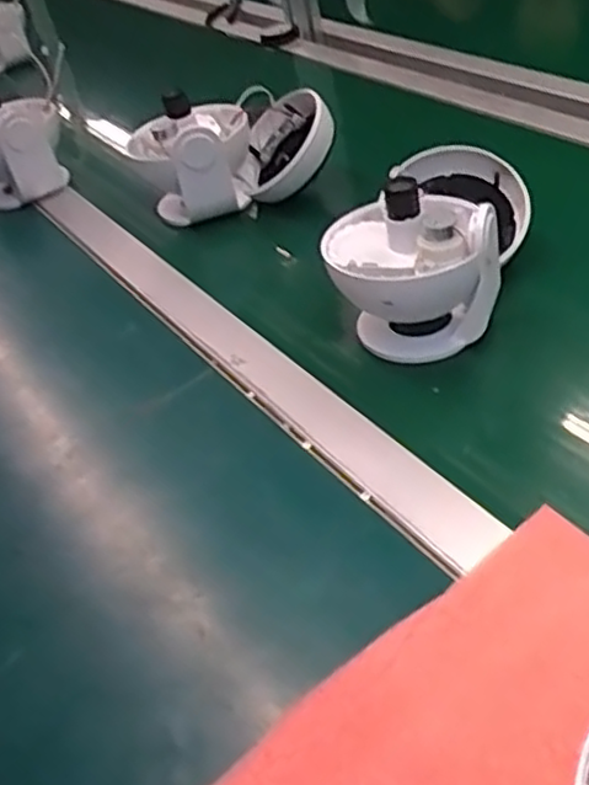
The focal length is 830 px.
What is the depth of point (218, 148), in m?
0.757
